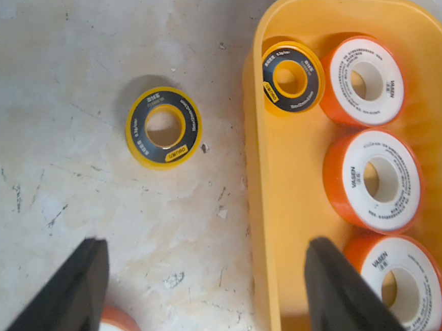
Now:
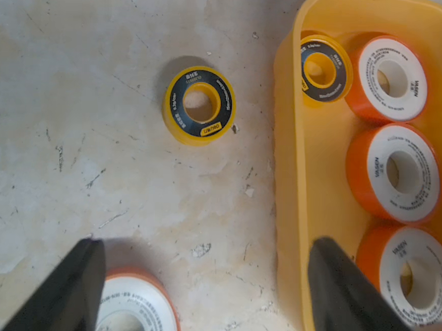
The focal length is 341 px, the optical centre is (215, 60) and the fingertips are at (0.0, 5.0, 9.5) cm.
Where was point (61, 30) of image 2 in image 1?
[12, 60]
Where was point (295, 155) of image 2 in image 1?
[264, 171]
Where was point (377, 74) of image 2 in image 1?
[351, 78]
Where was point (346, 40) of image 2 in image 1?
[317, 43]
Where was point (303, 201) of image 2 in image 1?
[275, 219]
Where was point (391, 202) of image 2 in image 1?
[370, 212]
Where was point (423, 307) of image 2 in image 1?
[407, 320]
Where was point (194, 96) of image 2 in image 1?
[159, 118]
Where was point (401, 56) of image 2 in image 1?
[375, 56]
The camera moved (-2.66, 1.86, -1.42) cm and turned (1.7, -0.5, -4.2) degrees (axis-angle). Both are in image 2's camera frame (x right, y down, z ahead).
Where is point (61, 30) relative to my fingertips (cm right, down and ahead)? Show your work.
Match in image 1: (12, 60)
Lens distortion: small
With the camera's turn undone = (12, 60) rotated by (-1.7, 0.5, 4.2) degrees = (16, 55)
Shift in x = 16 - 61 = -45 px
Pixels from centre = 16 - 215 = -199 px
Depth = (focal length * move right - pixels from centre * move ahead) / shift = (341 * (-2.66) - (-199) * (-1.42)) / (-45) = (-907.06 - 282.58) / (-45) = -1189.64 / (-45) = 26.4 cm
Right of the camera: about -11.9 cm
Down from the camera: about -2.1 cm
From the fingertips = (right, down, depth) - fingertips = (-11.9, -2.1, 26.4) - (0.0, 5.0, 9.5) = (-11.9, -7.1, 16.9) cm
If I closed now, would that point be between the fingertips? no
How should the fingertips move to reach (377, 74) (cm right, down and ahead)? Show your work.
Match in image 1: (351, 78)
Lens distortion: small
With the camera's turn undone = (351, 78) rotated by (-1.7, 0.5, 4.2) degrees = (353, 98)
Shift in x = 353 - 377 = -24 px
Pixels from centre = 353 - 215 = 138 px
Depth = (focal length * move right - pixels from centre * move ahead) / shift = (341 * (-2.66) - 138 * (-1.42)) / (-24) = (-907.06 - (-195.96)) / (-24) = -711.1 / (-24) = 29.6 cm
Right of the camera = (x - centre x) * depth / focal length = (377 - 215) * 29.6 / 341 = 14.1 cm
Down from the camera = (y - centre y) * depth / focal length = (74 - 60) * 29.6 / 341 = 1.2 cm
From the fingertips = (right, down, depth) - fingertips = (14.1, 1.2, 29.6) - (0.0, 5.0, 9.5) = (14.1, -3.8, 20.1) cm
If I closed now, would that point be between the fingertips? no
